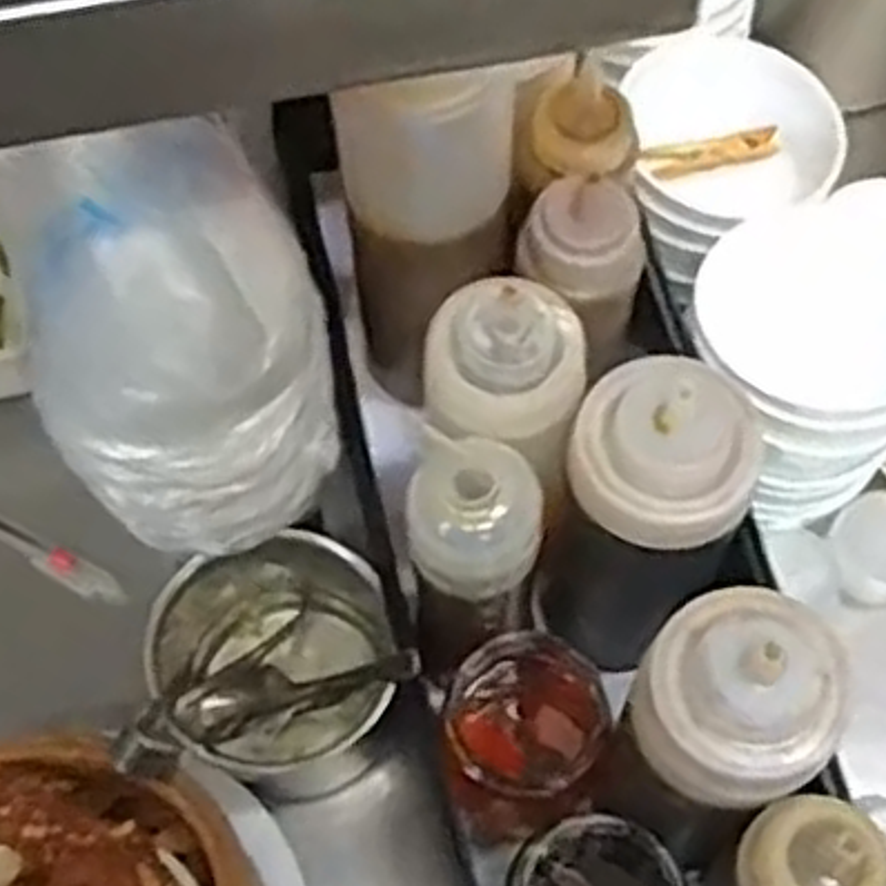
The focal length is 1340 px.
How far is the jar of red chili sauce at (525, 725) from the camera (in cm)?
54.8
